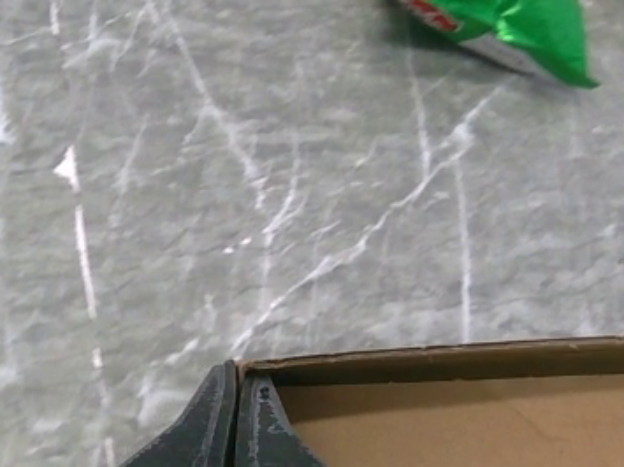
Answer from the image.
**which one is more distant pixel (480, 127) or pixel (320, 237)**
pixel (480, 127)

**Next, the distance between pixel (413, 127) and pixel (320, 237). Answer in cm.**
10.9

**Give me the depth of pixel (152, 79). Answer in cm.**
39.0

**From the camera's point of view, is pixel (50, 78) more than 20 centimeters away? True or false?**
true

**I want to know how far pixel (382, 25) is from pixel (521, 227). Answer in cm.**
16.8

**is pixel (382, 25) more distant from the lens than pixel (521, 227)
True or false?**
true

**In this picture, how far from the camera is pixel (413, 127) (cm)?**
42.4

